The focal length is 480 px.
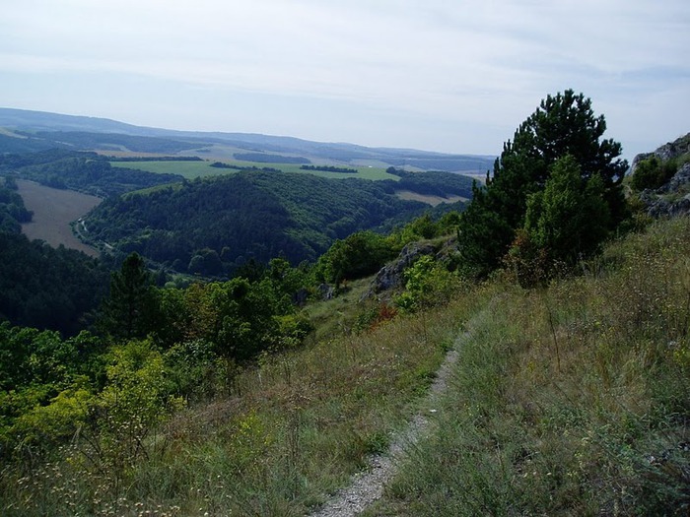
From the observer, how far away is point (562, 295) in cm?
629

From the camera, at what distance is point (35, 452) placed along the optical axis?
4.81m

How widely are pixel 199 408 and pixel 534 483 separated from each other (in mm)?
5409

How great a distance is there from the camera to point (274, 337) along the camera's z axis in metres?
22.2

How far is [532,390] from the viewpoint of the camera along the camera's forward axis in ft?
13.6

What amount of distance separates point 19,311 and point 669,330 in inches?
2962

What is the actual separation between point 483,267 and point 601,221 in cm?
547

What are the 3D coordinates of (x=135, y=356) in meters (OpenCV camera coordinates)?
(-8.33, 3.92, 19.03)

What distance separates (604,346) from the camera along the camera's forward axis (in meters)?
4.31

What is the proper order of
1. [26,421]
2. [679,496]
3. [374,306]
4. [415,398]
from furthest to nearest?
[374,306]
[26,421]
[415,398]
[679,496]

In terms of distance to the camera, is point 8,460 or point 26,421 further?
point 26,421

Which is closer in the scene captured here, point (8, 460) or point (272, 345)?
point (8, 460)

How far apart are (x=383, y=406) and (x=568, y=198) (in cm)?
759

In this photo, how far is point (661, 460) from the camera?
263 cm

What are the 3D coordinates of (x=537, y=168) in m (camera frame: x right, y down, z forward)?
(6.36, -2.96, 15.80)

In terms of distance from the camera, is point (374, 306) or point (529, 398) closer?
point (529, 398)

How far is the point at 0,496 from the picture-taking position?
3.84 m

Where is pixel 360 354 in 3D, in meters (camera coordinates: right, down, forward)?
(0.25, 1.55, 7.75)

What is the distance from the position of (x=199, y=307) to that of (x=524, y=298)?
21.3 metres

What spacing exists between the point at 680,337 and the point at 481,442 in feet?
6.38

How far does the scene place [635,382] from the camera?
3646 mm

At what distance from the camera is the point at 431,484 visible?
3297 mm

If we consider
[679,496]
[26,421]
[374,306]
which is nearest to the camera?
[679,496]
